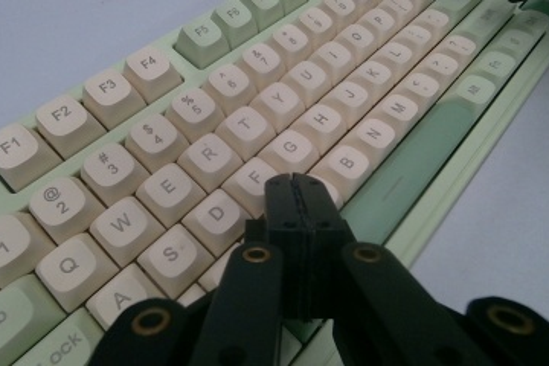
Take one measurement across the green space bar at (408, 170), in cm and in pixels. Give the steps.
Actual size ~ 1.7 cm
Opposite edges: (390, 154), (426, 185)
Size in the image = sqrt((426 - 390)**2 + (185 - 154)**2) = 48 px
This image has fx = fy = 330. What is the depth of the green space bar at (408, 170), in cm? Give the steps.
Depth = focal length * actual size / size in the image = 330 * 1.7 / 48 = 11.7 cm
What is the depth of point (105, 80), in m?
0.125
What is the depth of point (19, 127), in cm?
11.2
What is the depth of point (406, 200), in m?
0.119
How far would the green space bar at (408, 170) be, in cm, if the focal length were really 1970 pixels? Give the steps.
Depth = focal length * actual size / size in the image = 1970 * 1.7 / 48 = 69.8 cm
